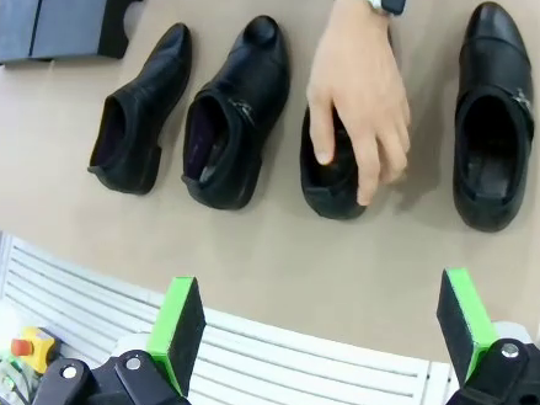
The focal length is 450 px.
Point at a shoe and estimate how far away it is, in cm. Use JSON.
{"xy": [235, 110], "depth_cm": 50.9}
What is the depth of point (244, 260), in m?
0.546
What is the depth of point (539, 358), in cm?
8.9
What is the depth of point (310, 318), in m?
0.499
